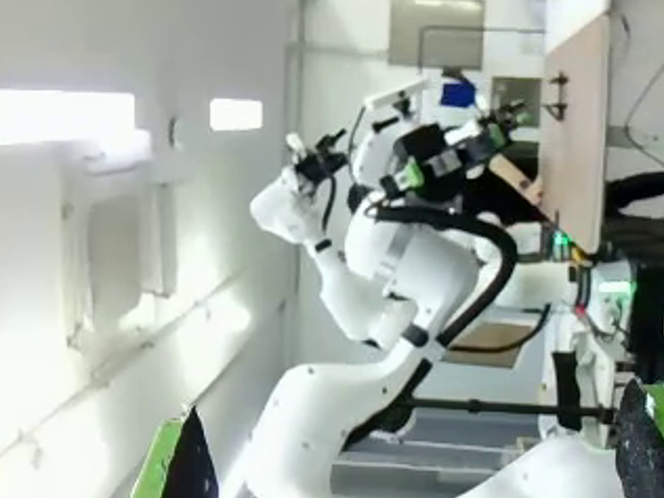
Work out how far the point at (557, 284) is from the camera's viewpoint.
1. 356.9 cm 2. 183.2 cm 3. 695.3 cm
2.
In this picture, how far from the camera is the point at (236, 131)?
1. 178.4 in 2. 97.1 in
1.
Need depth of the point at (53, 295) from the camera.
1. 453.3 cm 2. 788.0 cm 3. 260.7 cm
3.
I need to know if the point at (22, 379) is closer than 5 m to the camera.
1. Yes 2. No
1.
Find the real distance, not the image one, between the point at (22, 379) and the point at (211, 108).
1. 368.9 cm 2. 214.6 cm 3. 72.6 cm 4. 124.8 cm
2.
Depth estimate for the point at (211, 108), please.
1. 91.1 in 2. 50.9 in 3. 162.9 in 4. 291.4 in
3.
